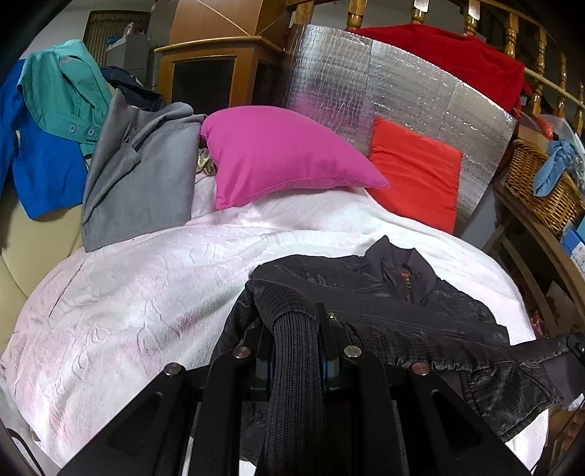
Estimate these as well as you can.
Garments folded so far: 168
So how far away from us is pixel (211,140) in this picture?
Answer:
41.3 centimeters.
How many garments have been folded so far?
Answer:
168 garments
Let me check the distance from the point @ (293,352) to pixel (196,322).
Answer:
23.8 centimeters.
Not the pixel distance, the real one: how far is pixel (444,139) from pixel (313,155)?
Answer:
70.3 centimeters.
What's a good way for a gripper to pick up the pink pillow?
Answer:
Pinch a corner or edge firmly enough to hold the fabric, then lift it slowly.
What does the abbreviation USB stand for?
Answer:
Universal Serial Bus
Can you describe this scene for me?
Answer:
A dark jacket is spread out on a white-covered surface, with a pink pillow and a red cushion behind it. Grey, green and blue garments hang at the left, and a wicker basket sits on a wooden surface at the right. Black gripper parts reach in from the bottom of the view.
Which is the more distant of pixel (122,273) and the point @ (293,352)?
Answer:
Pixel (122,273).
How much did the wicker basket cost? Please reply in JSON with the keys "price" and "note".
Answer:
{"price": null, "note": "The price can't be told from the photo."}
